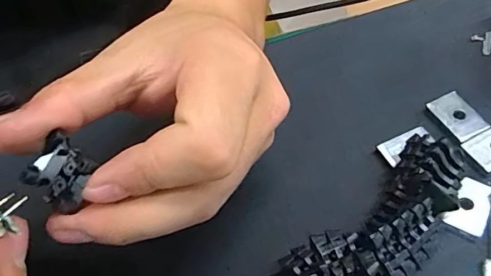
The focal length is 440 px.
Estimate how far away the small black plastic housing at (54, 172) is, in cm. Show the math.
Edges: (33, 161), (84, 206)
True size ≈ 2.3 cm
Size in pixels = √((84 - 33)² + (206 - 161)²) = 68 px
Distance = focal length × true size / size in pixels = 440 × 2.3 / 68 = 14.9 cm
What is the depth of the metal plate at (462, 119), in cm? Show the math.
Edges: (426, 104), (490, 126)
True size ≈ 3.6 cm
Size in pixels = √((490 - 426)² + (126 - 104)²) = 68 px
Distance = focal length × true size / size in pixels = 440 × 3.6 / 68 = 23.3 cm
